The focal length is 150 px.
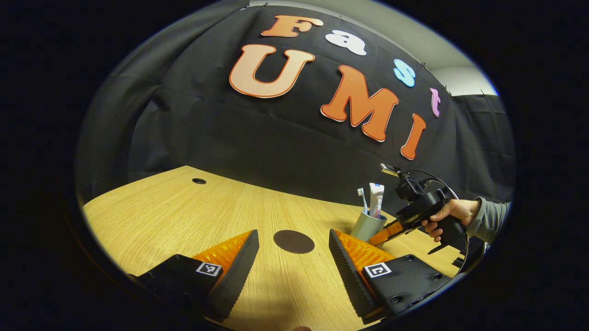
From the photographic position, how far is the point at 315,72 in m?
0.492

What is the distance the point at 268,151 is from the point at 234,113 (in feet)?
0.764

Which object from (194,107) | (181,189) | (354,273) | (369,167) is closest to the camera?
(354,273)

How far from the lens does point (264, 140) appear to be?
22.43 inches

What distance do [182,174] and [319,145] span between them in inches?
23.04

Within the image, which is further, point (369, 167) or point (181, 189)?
point (369, 167)

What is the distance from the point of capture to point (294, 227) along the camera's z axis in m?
0.401

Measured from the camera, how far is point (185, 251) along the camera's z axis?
6.46 inches

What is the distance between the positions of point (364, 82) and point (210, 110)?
70.6 centimetres

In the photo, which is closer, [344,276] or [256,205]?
[344,276]

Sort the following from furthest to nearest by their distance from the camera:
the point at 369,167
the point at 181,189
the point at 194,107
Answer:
1. the point at 369,167
2. the point at 194,107
3. the point at 181,189

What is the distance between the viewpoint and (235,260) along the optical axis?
81 mm

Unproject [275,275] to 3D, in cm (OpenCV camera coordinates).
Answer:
(-3.7, 21.2, 19.7)

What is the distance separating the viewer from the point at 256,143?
0.570m

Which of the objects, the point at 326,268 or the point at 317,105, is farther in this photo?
the point at 317,105

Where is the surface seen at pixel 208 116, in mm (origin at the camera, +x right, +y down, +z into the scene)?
(-368, -254, 504)

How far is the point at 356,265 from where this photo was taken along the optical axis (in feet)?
0.254

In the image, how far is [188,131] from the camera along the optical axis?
0.506m

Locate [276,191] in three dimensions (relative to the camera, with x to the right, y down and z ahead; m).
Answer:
(-0.086, 0.108, 0.647)

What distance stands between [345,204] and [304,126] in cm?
49.3

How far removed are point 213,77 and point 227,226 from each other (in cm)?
65.6

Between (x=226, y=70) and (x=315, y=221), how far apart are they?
78.2cm

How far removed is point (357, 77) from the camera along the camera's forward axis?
0.511m
